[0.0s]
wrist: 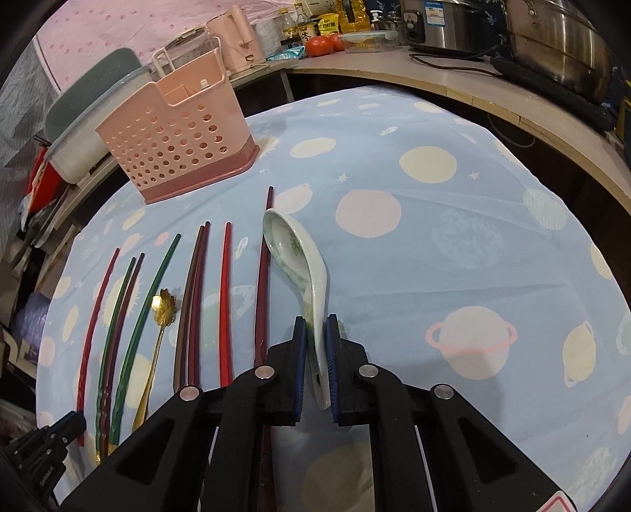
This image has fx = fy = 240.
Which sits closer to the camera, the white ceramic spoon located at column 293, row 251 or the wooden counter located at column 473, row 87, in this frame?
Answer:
the white ceramic spoon
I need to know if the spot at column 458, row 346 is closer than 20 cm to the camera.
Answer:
yes
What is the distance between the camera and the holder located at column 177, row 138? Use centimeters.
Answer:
roughly 20.9 cm
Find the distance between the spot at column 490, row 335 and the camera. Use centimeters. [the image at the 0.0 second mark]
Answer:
roughly 10.2 cm
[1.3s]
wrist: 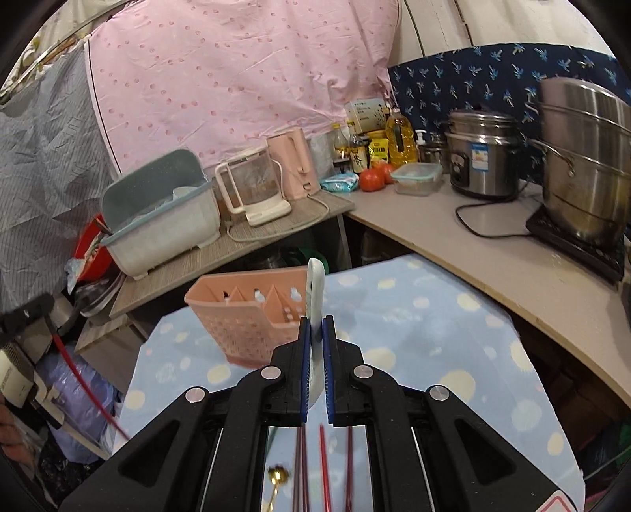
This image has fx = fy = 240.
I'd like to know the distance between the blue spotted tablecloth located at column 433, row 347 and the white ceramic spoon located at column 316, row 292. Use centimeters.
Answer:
roughly 28.4 cm
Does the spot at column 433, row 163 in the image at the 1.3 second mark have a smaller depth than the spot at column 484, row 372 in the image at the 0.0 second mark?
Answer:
no
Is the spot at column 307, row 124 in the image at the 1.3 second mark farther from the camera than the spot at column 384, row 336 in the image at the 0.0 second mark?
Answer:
yes
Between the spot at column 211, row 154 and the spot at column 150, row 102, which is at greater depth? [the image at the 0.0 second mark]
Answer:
the spot at column 211, row 154
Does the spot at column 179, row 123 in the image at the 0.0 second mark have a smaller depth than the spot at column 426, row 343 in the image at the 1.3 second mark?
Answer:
yes
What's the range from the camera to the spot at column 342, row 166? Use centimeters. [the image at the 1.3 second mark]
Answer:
roughly 95.9 cm
